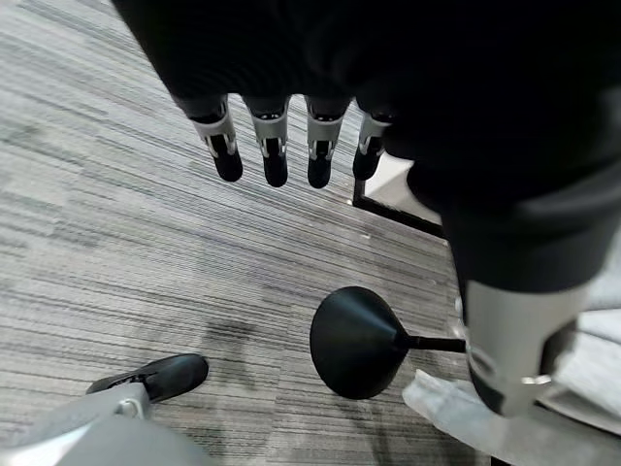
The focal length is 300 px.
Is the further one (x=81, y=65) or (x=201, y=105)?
(x=81, y=65)

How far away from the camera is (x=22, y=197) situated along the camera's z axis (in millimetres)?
530

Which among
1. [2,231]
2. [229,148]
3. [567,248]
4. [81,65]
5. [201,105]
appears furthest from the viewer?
[81,65]

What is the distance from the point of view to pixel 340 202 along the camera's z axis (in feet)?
2.586

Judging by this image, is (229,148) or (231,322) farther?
(231,322)

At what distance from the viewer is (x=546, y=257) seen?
69 millimetres

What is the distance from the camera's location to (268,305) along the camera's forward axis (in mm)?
649

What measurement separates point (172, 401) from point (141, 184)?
41.7 centimetres

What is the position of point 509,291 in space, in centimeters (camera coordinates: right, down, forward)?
(5.3, 1.1, 8.4)

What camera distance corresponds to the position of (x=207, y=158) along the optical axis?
67.6cm

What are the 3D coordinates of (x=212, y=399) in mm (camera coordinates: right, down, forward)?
(-197, 279, 570)

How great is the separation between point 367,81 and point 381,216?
31.40 inches

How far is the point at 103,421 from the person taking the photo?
22.3 centimetres

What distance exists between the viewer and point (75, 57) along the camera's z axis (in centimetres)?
62.4

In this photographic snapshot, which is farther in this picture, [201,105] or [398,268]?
[398,268]

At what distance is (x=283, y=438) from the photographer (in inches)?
23.73

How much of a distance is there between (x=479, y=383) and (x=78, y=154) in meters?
0.732

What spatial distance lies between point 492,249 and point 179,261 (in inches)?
24.29

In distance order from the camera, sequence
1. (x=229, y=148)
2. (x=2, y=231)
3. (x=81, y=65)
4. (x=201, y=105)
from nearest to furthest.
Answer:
(x=201, y=105)
(x=229, y=148)
(x=2, y=231)
(x=81, y=65)

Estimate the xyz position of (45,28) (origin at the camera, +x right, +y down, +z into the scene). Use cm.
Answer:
(-56.3, -45.9, 61.7)

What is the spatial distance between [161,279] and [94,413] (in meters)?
0.368

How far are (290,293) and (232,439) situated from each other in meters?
0.294

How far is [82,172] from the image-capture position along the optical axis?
577 millimetres
